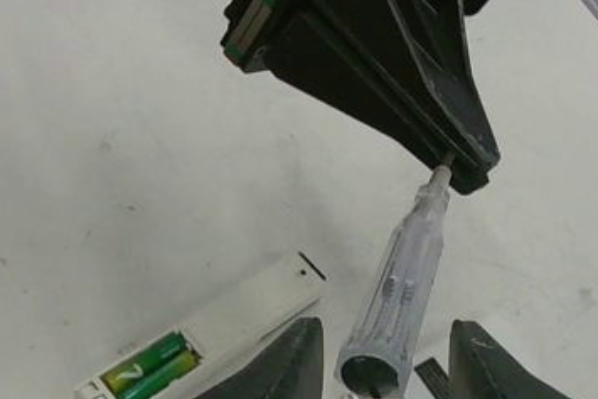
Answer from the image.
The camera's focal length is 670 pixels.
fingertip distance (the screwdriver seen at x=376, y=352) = 3 cm.
